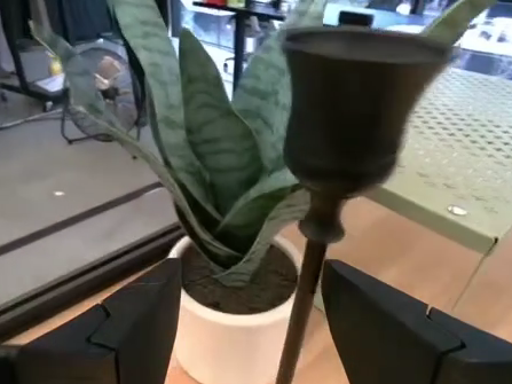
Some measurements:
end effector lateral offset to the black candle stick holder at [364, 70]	Right: 1.4 centimetres
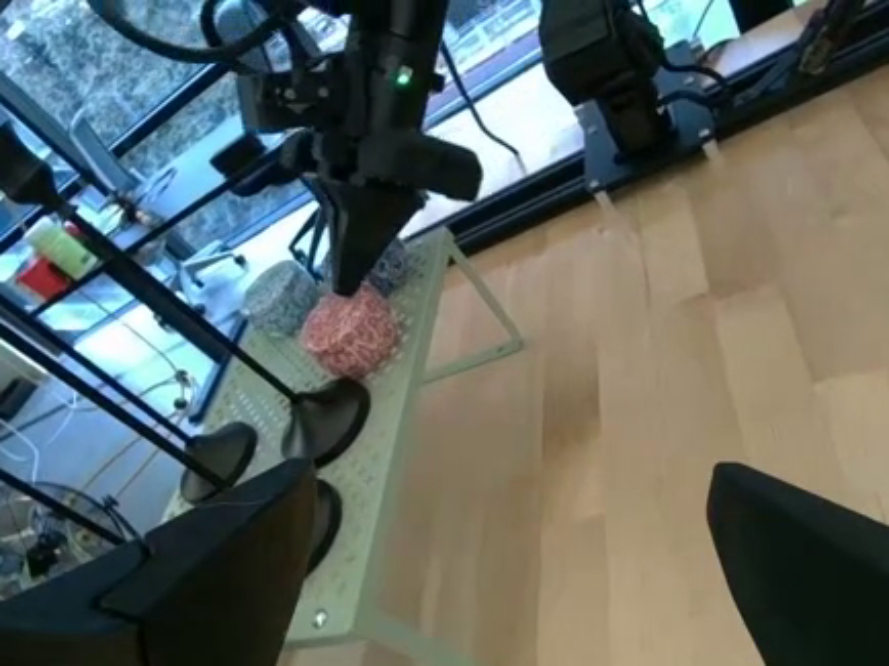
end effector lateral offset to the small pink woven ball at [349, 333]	Left: 7.4 centimetres
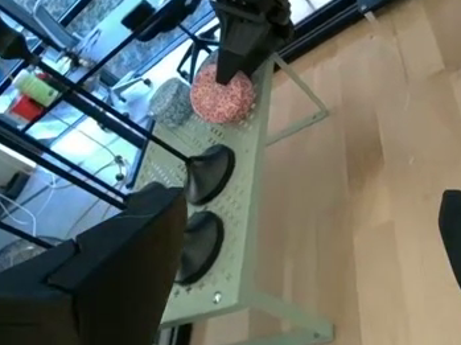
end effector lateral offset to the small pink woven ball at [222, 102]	Left: 6.3 centimetres
